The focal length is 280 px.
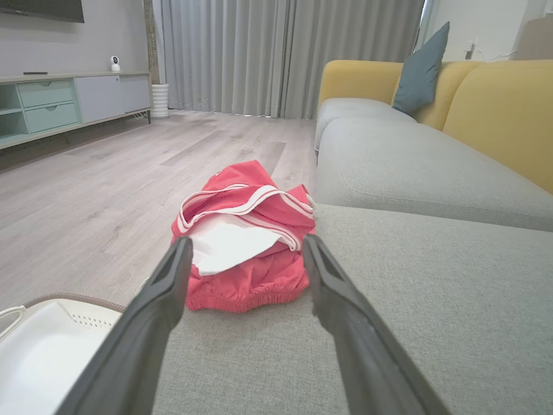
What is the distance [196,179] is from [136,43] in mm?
2455

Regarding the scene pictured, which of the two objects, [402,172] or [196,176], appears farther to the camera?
[196,176]

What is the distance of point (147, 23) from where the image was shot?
115.08 inches

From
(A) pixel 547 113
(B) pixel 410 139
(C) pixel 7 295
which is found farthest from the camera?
(B) pixel 410 139

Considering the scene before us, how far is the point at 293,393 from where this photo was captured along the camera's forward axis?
21.0 cm

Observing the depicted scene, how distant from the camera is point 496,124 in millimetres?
1134

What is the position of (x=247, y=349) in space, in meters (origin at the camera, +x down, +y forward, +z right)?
(0.124, 0.238, -0.025)

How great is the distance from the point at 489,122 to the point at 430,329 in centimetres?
123.0

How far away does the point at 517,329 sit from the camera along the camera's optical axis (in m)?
0.28

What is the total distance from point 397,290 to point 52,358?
612mm

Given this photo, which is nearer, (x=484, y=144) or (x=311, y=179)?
(x=484, y=144)

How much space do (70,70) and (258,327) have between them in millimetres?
2924

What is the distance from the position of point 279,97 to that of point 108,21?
2.03 m

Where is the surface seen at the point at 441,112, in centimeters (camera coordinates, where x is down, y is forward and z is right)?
(-51.7, 164.0, 89.7)

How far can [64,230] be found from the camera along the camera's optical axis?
1001 mm

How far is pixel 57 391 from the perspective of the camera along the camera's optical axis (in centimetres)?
42.1

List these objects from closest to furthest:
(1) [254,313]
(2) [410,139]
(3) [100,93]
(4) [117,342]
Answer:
(4) [117,342]
(1) [254,313]
(2) [410,139]
(3) [100,93]

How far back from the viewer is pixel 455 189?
70.2 centimetres

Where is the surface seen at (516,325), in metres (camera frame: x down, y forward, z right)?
(0.114, 0.281, 0.231)

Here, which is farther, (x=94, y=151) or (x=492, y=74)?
(x=94, y=151)

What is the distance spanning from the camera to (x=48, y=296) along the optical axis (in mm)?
518

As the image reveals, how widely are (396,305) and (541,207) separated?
619mm

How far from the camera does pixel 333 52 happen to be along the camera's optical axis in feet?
11.36
